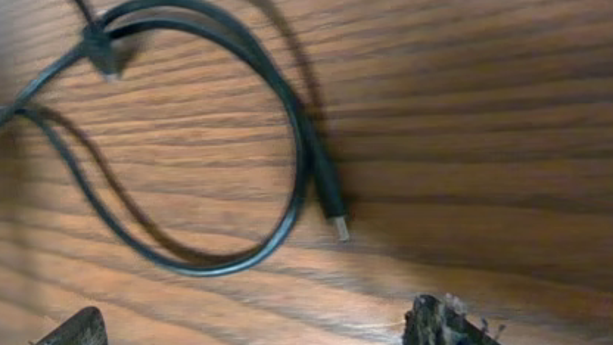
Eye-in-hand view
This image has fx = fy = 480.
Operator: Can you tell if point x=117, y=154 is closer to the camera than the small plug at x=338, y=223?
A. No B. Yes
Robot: A
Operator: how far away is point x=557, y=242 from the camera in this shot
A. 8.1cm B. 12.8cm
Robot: B
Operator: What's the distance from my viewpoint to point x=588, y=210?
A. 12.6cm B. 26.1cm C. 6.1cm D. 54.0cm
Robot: A
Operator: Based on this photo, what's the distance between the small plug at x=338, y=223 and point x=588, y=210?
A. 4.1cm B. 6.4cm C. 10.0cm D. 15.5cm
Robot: B
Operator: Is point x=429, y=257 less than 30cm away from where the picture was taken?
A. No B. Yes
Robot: B
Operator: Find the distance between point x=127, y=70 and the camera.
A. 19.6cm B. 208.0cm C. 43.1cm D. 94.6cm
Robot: A
